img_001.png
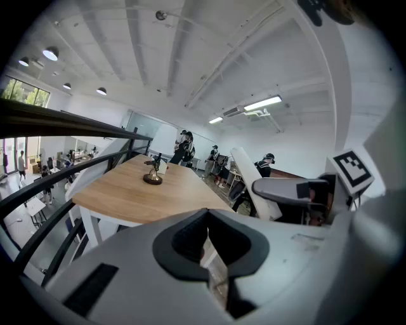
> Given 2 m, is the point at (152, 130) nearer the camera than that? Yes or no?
no
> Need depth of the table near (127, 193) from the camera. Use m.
about 0.36 m
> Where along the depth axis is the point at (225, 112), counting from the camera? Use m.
about 3.34 m
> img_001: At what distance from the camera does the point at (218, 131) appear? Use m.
about 5.86 m
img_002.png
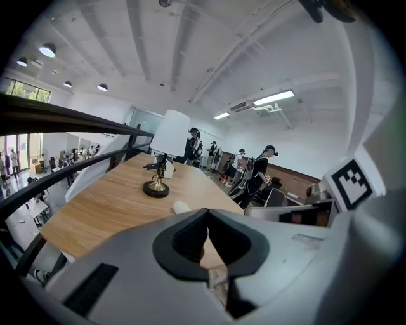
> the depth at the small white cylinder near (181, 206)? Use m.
about 0.36 m
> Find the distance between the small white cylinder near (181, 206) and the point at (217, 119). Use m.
about 5.72 m
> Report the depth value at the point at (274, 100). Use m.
about 1.89 m
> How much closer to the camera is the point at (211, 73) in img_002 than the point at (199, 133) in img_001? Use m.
3.27 m
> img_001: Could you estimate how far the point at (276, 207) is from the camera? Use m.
about 0.10 m
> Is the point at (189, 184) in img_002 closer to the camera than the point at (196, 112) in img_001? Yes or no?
yes
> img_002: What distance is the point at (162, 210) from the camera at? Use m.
about 0.33 m
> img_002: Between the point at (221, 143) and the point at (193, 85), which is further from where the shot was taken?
the point at (221, 143)
